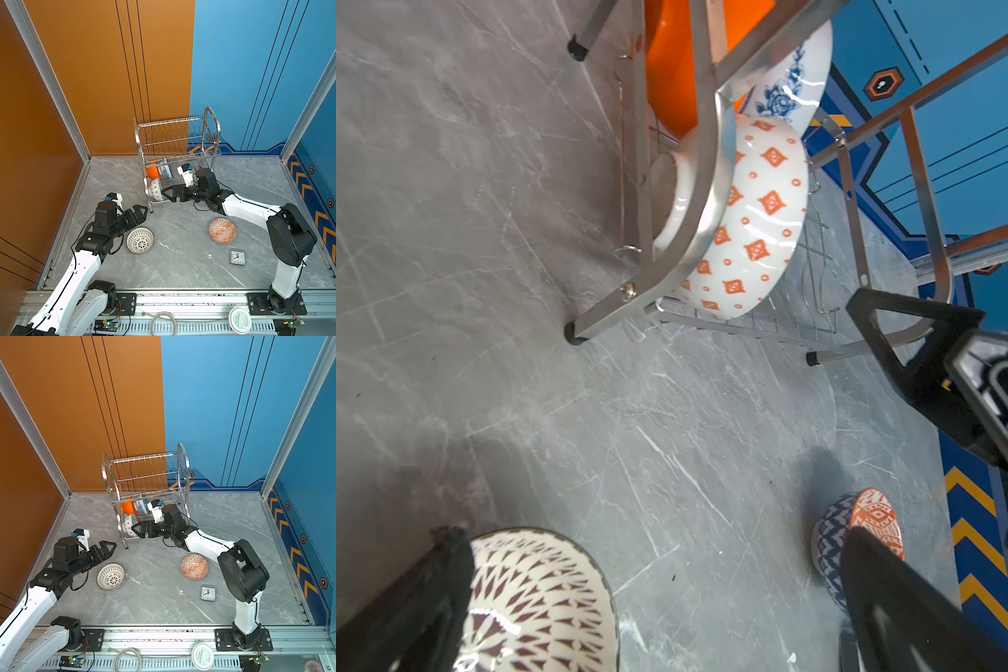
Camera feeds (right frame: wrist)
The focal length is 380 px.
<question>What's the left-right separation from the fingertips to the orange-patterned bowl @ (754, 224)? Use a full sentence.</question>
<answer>The lateral shift required before the jaws line up with the orange-patterned bowl @ (754, 224) is 4.9 centimeters to the right.</answer>
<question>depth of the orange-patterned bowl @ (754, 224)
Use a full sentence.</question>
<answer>The distance between the lens and the orange-patterned bowl @ (754, 224) is 19.0 centimeters.</answer>
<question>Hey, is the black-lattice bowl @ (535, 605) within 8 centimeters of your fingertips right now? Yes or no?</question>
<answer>No</answer>
